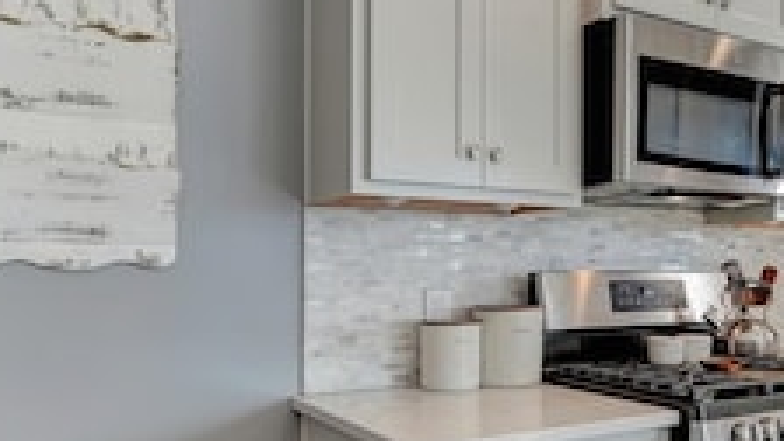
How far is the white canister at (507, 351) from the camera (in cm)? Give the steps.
Edge pixels: (507, 305), (507, 388)
Real size ≈ 22.5 cm
Size in pixels = 388 - 305 = 83 px
Focal length ≈ 820 px
Depth = focal length · real size / size in pixels = 820 · 22.5 / 83 = 222.3 cm
